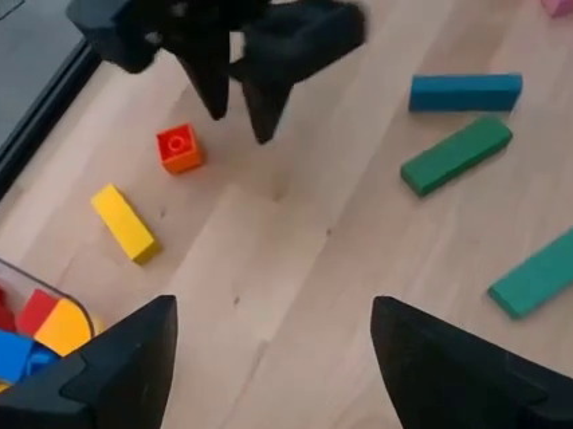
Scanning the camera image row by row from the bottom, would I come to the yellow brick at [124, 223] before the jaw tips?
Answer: no
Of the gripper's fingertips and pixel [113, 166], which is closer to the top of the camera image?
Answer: pixel [113, 166]
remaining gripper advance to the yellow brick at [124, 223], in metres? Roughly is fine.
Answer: 0.24 metres
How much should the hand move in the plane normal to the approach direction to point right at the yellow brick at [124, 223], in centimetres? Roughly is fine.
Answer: left: 10 centimetres / down: 5 centimetres
